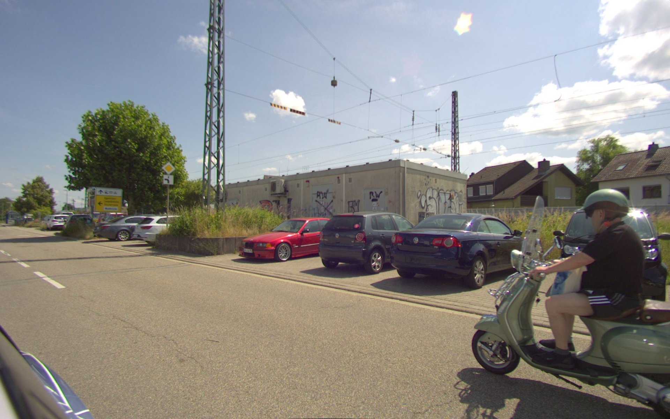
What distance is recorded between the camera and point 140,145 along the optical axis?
76.3ft

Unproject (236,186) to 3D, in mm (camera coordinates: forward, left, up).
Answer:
(23080, 6220, 1387)

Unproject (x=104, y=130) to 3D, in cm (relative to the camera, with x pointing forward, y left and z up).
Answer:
(2342, 1514, 508)

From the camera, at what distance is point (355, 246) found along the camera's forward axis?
8064mm

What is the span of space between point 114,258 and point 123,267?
10.0ft

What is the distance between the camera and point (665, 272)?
239 centimetres

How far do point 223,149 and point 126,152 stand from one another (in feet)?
38.3

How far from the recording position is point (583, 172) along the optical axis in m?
48.9

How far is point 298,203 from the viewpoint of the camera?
1842 centimetres

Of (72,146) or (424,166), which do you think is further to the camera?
(72,146)

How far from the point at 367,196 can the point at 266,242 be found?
6.08m

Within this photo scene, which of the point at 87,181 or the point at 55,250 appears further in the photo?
the point at 87,181

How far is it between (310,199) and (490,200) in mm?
26647

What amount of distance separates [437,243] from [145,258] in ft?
35.0

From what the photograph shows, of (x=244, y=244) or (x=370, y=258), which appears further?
(x=244, y=244)

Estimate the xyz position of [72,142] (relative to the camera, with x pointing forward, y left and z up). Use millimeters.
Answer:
(21717, 16081, 3977)

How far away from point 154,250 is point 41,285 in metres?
7.32

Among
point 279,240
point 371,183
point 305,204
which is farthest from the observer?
point 305,204

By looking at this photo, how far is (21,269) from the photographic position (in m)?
9.88

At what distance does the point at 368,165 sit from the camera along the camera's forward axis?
1505cm

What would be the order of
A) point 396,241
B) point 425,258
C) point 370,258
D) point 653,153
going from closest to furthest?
point 425,258 → point 396,241 → point 370,258 → point 653,153

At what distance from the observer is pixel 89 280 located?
26.1ft

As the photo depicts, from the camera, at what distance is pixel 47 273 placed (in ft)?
29.8
